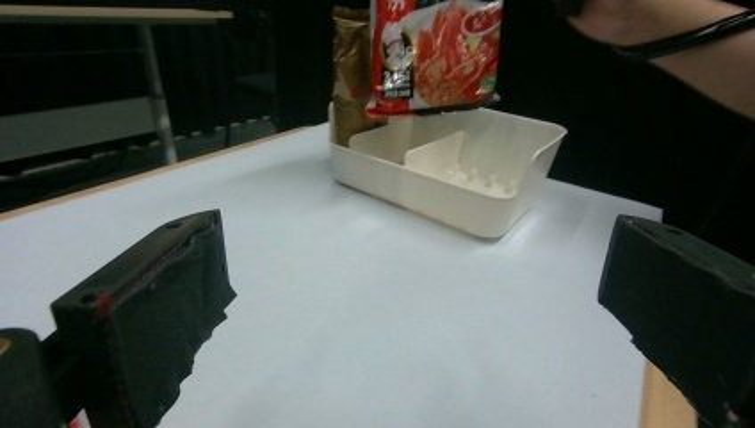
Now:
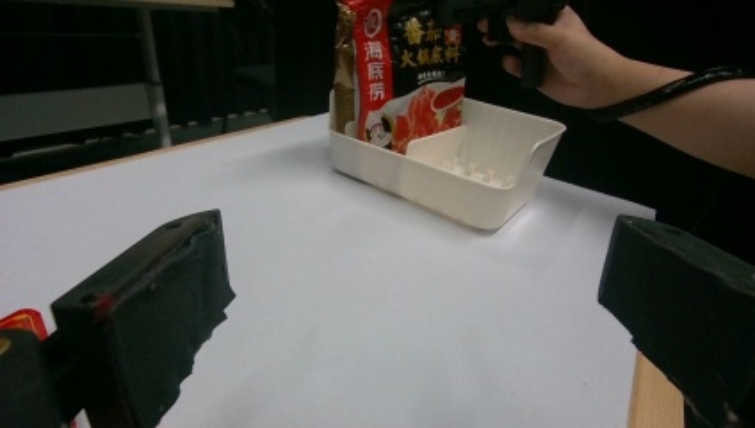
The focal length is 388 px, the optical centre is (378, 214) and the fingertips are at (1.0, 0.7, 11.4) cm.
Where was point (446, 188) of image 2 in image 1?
[446, 197]
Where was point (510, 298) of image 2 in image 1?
[515, 308]
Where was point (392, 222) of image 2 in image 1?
[395, 232]
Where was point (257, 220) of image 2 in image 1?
[261, 235]
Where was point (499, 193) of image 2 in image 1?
[501, 202]
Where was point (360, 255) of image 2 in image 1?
[364, 269]
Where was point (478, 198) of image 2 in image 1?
[480, 208]
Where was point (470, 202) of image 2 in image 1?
[473, 211]
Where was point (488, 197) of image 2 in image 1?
[490, 205]
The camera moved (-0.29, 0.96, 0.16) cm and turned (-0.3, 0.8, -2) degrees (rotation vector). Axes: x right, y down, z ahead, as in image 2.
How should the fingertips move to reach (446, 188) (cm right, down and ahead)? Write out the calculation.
Match in image 1: (446, 197)
Lens distortion: small
Corrected for the turn = (446, 197) rotated by (0.3, -0.8, 2) degrees = (441, 197)
Parallax in y = 197 - 188 = 9 px, too small to triangulate
Estimated depth ≈ 36.9 cm
Right of the camera = (x - centre x) · depth / focal length = (446 - 378) · 36.9 / 388 = 6.5 cm
Down from the camera = (y - centre y) · depth / focal length = (188 - 214) · 36.9 / 388 = -2.5 cm
Offset = (right, down, depth) - fingertips = (6.5, -2.5, 36.9) - (1.0, 0.7, 11.4) = (5.5, -3.2, 25.5) cm
Between the fingers? no
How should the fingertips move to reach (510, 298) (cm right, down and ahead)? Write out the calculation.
Match in image 1: (515, 308)
Lens distortion: small
Corrected for the turn = (515, 308) rotated by (0.3, -0.8, 2) degrees = (505, 310)
Parallax in y = 310 - 298 = 12 px
Pixels from centre = 310 - 214 = 96 px
Depth = (focal length · move down - pixels from centre · move ahead) / parallax = (388 · 0.96 - 96 · 0.16) / 12 = (372.48 - 15.36) / 12 = 357.12 / 12 = 29.8 cm
Right of the camera = (x - centre x) · depth / focal length = (510 - 378) · 29.8 / 388 = 10.1 cm
Down from the camera = (y - centre y) · depth / focal length = (298 - 214) · 29.8 / 388 = 6.5 cm
Offset = (right, down, depth) - fingertips = (10.1, 6.5, 29.8) - (1.0, 0.7, 11.4) = (9.1, 5.8, 18.4) cm
Between the fingers? no
